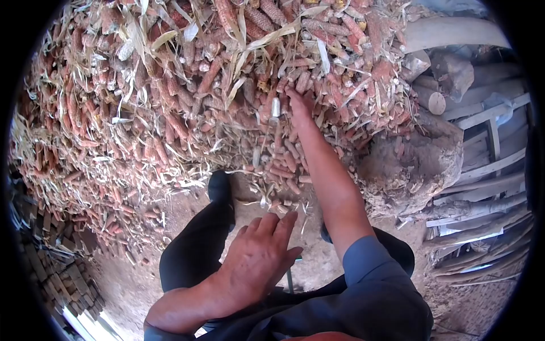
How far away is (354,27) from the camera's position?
10.65 inches

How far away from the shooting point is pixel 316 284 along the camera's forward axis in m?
0.819

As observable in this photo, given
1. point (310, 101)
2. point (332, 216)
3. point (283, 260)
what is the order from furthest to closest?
point (310, 101), point (332, 216), point (283, 260)

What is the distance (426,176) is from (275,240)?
0.621 meters

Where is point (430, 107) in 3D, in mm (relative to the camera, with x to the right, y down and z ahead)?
(683, -278, 485)

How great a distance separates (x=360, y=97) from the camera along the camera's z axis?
467 millimetres

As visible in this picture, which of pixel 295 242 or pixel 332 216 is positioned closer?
pixel 332 216

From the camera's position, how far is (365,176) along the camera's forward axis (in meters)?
0.636

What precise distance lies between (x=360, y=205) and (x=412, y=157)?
1.472 ft

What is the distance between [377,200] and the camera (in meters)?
0.654

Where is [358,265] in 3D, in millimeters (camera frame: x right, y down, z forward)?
(131, 145, 219)

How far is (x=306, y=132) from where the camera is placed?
432mm

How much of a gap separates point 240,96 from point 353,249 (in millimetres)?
462

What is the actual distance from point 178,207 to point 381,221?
3.542 ft

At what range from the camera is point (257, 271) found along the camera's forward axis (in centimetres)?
19.5

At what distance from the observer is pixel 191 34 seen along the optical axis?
22.9cm

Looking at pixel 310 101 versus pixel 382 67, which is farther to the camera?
pixel 310 101

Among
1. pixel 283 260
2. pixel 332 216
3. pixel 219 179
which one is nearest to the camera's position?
pixel 283 260

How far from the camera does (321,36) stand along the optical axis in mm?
303

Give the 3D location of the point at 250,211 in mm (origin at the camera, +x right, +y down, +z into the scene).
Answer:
(-102, 176, 759)

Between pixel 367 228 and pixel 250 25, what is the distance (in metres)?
0.433

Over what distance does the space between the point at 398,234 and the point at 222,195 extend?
1045 millimetres
